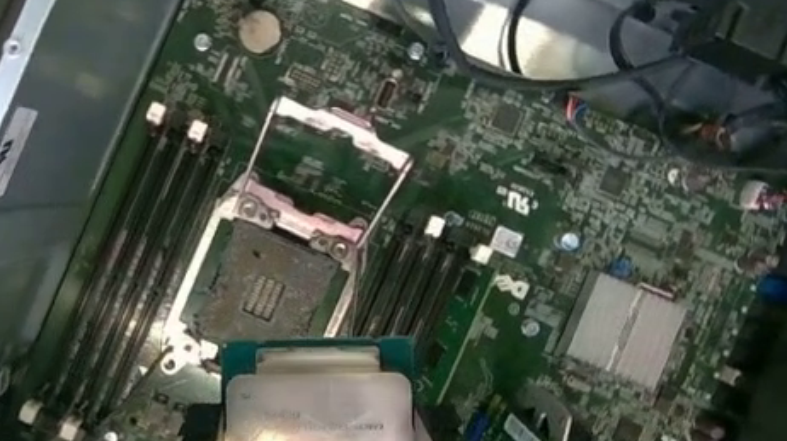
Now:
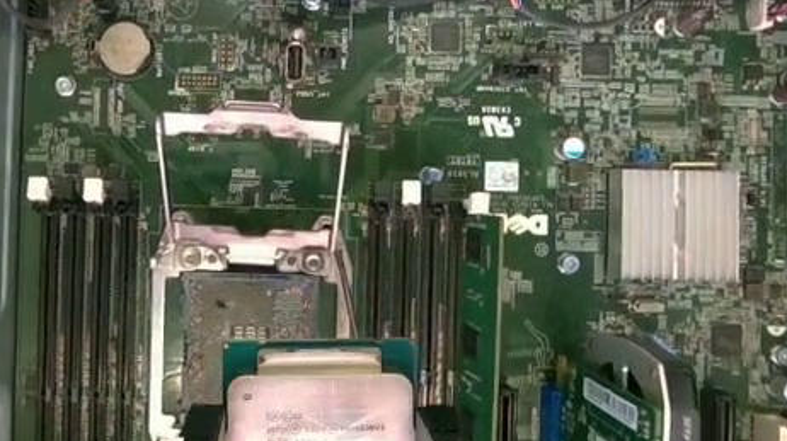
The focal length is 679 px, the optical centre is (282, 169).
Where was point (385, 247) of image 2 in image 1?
[397, 260]
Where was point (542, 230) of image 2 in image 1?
[520, 295]
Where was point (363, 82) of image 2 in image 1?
[430, 129]
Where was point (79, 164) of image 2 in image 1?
[189, 105]
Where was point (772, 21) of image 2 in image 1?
[759, 205]
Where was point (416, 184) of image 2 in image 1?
[440, 222]
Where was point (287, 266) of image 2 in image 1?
[317, 245]
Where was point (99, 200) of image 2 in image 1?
[198, 139]
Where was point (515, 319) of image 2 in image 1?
[473, 354]
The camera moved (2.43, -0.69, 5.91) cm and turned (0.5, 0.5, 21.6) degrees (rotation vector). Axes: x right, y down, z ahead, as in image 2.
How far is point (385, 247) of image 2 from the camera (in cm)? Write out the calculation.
In image 1: (397, 260)
Lens distortion: small
Without the rotation = (397, 260) rotated by (-0.5, -0.5, -21.6) degrees = (418, 218)
Disparity in x = 418 - 385 = 33 px
Pixels from centre = 418 - 282 = 136 px
Depth = (focal length · move right - pixels from centre · move ahead) / disparity = (679 · 2.43 - 136 · 5.91) / 33 = (1649.97 - 803.76) / 33 = 846.21 / 33 = 25.6 cm
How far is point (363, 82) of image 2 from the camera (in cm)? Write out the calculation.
In image 1: (430, 129)
Lens distortion: small
Without the rotation = (430, 129) rotated by (-0.5, -0.5, -21.6) degrees = (400, 84)
Disparity in x = 400 - 363 = 37 px
Pixels from centre = 400 - 282 = 118 px
Depth = (focal length · move right - pixels from centre · move ahead) / disparity = (679 · 2.43 - 118 · 5.91) / 37 = (1649.97 - 697.38) / 37 = 952.59 / 37 = 25.7 cm
